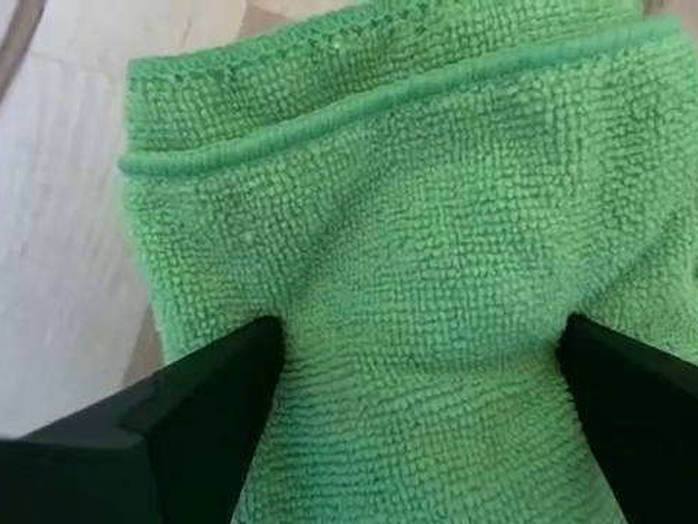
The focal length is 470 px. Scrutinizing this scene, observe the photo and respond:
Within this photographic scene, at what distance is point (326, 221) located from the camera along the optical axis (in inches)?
3.95

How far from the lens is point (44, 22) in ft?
0.369

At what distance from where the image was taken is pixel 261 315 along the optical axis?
10.5cm

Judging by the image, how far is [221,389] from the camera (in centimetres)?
7.9

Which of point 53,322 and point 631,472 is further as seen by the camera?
point 53,322

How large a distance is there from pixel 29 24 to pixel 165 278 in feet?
0.224

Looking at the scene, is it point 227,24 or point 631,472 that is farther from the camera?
point 227,24

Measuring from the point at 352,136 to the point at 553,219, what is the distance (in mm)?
44

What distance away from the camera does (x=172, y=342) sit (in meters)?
0.102

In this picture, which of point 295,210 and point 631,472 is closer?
point 631,472

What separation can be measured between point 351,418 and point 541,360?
42 millimetres

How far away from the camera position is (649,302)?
98mm

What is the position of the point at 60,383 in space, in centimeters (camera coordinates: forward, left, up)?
(10.8, 6.4, -2.7)

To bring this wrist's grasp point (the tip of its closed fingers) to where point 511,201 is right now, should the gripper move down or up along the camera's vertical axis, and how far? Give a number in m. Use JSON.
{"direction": "up", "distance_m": 0.031}

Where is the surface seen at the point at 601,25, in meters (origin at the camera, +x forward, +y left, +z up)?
(0.098, -0.055, 0.051)

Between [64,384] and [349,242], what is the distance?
0.071 metres

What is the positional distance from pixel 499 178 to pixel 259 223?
0.050m

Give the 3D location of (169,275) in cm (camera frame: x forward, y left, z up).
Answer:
(10.2, 3.8, -0.3)

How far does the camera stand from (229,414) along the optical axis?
0.081m

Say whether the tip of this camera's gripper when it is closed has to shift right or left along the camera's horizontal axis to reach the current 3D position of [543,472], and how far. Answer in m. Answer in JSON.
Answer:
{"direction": "right", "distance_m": 0.022}

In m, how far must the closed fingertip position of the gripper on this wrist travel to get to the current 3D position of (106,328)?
0.072

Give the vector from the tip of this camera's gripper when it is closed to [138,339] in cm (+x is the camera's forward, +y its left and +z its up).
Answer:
(0.2, 6.5, 0.1)

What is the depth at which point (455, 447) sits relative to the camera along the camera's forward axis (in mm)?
93

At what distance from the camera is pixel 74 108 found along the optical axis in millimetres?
111

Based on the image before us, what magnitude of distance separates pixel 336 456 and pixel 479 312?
4.2 cm
